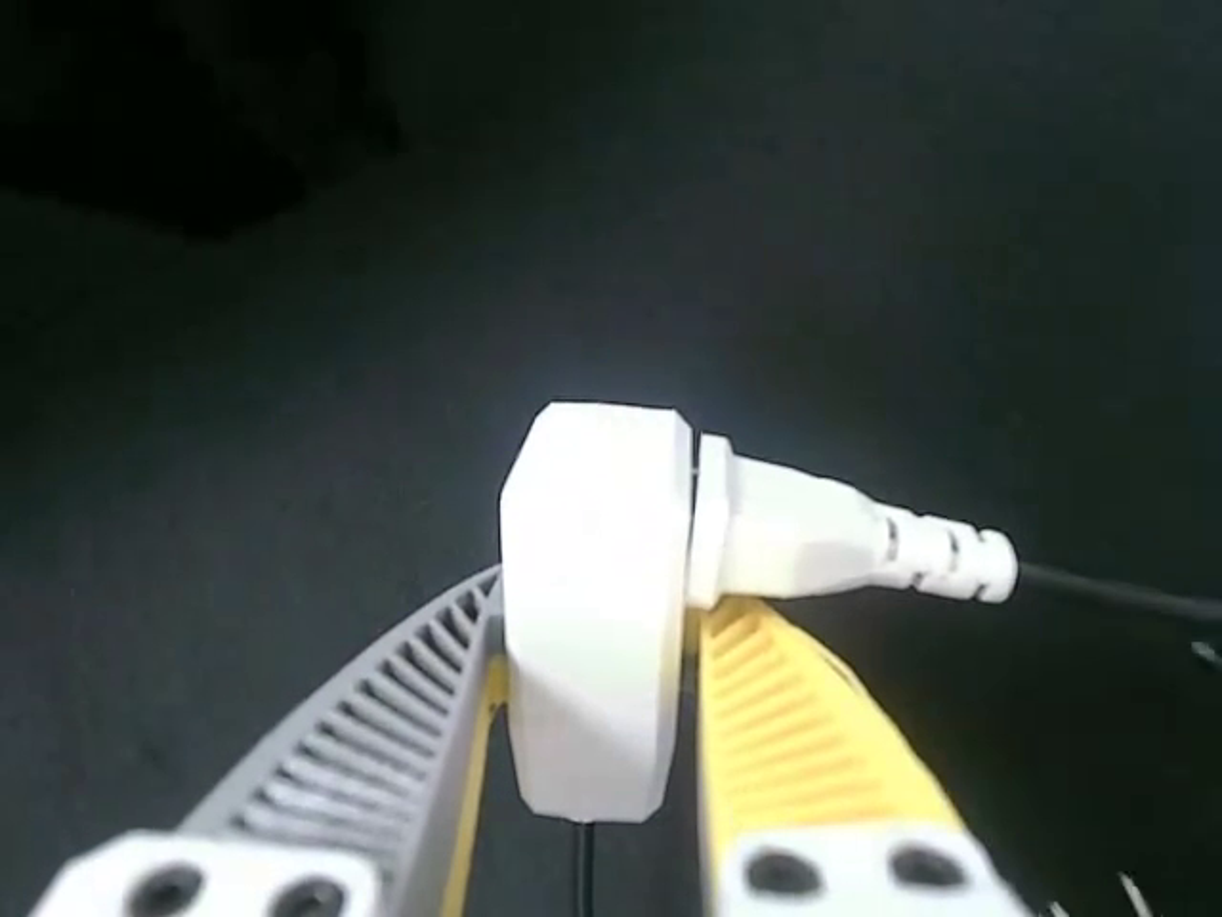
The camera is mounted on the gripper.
what is distance of the white socket block at (596, 497) to the camera
Give it in mm. Approx. 94 mm.
Does the white socket block at (596, 497) fit in 9 mm of space side to side? Reply YES or NO. NO.
